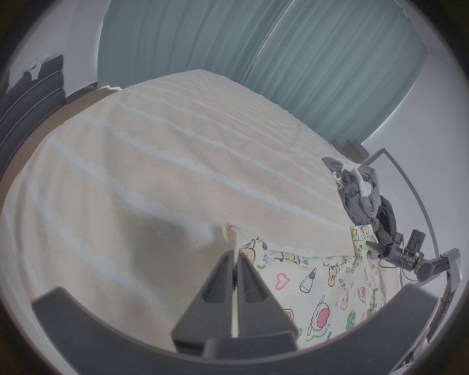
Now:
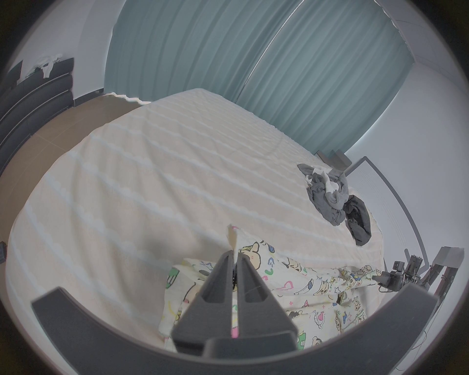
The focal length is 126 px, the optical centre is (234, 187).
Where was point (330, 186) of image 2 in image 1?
[364, 188]
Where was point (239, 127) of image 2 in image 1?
[252, 110]
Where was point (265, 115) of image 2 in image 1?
[277, 99]
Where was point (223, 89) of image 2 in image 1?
[228, 71]
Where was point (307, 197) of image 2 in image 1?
[340, 204]
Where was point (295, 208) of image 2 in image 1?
[332, 224]
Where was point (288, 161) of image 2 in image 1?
[313, 155]
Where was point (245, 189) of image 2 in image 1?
[272, 206]
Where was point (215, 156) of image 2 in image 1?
[221, 151]
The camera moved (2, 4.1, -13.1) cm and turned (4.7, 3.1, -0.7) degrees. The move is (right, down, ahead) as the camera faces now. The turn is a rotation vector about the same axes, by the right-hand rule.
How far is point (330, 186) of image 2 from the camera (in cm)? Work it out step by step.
Same point in image 1: (364, 188)
Lens distortion: too large to triangulate
Depth ≈ 48.0 cm
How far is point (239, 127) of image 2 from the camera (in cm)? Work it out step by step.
Same point in image 1: (252, 110)
Lens distortion: too large to triangulate
Depth ≈ 59.8 cm
